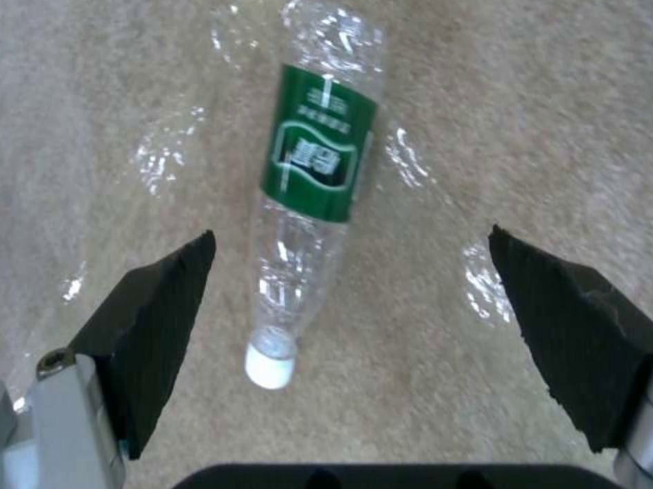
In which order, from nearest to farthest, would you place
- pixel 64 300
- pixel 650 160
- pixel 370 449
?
pixel 650 160, pixel 370 449, pixel 64 300

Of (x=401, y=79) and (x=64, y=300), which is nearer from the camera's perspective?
(x=401, y=79)

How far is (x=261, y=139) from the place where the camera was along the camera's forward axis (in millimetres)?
259

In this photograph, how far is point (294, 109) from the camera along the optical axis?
0.602 feet

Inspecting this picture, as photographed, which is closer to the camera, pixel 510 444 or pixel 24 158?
pixel 510 444

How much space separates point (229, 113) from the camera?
0.267m

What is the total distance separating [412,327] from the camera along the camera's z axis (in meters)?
0.229

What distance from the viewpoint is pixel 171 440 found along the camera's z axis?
29.6 centimetres

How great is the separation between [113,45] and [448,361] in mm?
335

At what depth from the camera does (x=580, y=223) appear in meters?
0.195

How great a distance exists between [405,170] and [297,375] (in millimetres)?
138

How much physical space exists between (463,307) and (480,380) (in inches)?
1.43

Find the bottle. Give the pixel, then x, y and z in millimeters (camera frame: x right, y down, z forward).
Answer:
(313, 169), at (-7, -31, 186)

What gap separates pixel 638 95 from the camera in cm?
18.4

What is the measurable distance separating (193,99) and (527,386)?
288 mm

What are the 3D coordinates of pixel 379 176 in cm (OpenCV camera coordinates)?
(3.6, -3.5, 23.3)

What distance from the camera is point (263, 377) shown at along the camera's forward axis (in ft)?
0.732

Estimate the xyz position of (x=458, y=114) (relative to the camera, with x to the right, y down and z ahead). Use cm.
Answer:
(8.4, -6.2, 21.4)
